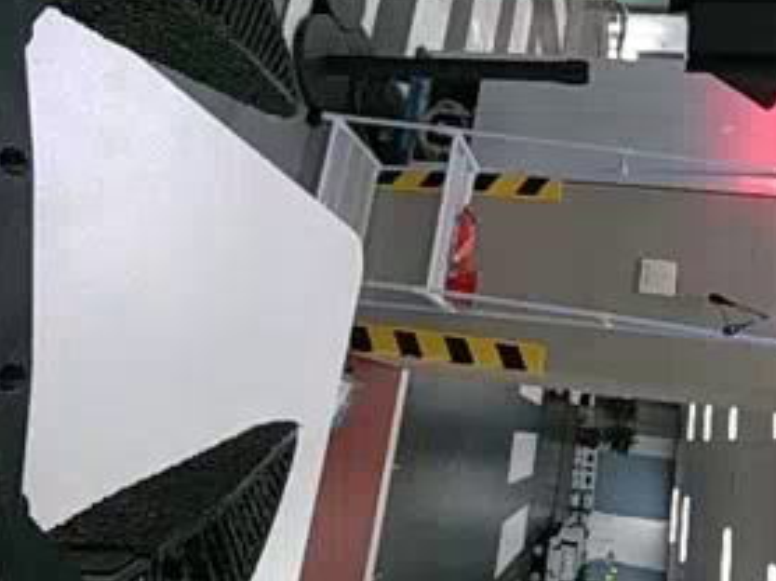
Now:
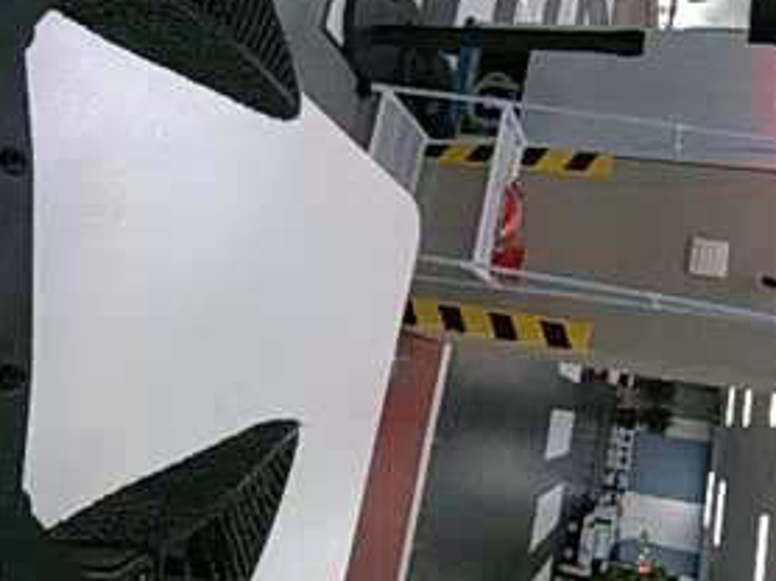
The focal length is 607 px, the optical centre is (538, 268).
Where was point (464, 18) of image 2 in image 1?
[415, 47]
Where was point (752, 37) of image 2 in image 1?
[690, 67]
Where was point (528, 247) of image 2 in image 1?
[481, 271]
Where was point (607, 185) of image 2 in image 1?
[557, 209]
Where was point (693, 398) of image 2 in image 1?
[654, 415]
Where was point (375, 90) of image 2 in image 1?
[326, 119]
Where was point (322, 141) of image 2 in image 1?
[264, 183]
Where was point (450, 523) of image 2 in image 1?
[412, 552]
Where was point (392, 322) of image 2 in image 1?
[337, 350]
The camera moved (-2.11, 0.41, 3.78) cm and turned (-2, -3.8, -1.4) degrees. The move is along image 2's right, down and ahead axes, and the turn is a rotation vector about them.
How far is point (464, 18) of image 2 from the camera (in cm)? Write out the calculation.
Match in image 1: (415, 47)
Lens distortion: small
Without the rotation = (415, 47) rotated by (2, 3.8, 1.4) degrees = (461, 23)
Shift in y = 23 − 18 = 5 px, too small to triangulate
Depth by eye ≈ 259.0 cm
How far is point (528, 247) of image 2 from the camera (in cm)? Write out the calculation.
Match in image 1: (481, 271)
Lens distortion: small
Without the rotation = (481, 271) rotated by (2, 3.8, 1.4) degrees = (522, 249)
Shift in x = 522 − 528 = -6 px, too small to triangulate
Depth by eye ≈ 217.4 cm
